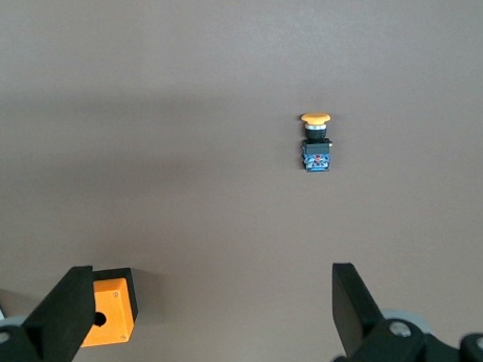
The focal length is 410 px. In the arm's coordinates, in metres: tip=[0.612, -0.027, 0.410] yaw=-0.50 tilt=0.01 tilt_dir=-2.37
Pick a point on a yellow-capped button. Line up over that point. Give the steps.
Yellow-capped button: pixel (317, 117)
Spot straight below the gripper: (230, 129)
Error right in the picture ≈ 0.118 m
Error up in the picture ≈ 0.018 m
Picture right, in the arm's axes = (cos(yaw), sin(yaw)) = (cos(-0.50), sin(-0.50)) = (0.878, -0.479)
Picture up, in the arm's axes = (-sin(yaw), cos(yaw)) = (0.479, 0.878)
Move = error right * picture right + error up * picture up = 0.118 * (0.878, -0.479) + 0.018 * (0.479, 0.878) = (0.112, -0.041) m
Target = tip + move = (0.612, -0.027) + (0.112, -0.041) = (0.724, -0.068) m
Length of the move = sqrt(0.112^2 + (-0.041)^2) = 0.119 m
Lined up already (within 0.02 m)? 0.119 >= 0.02, so no
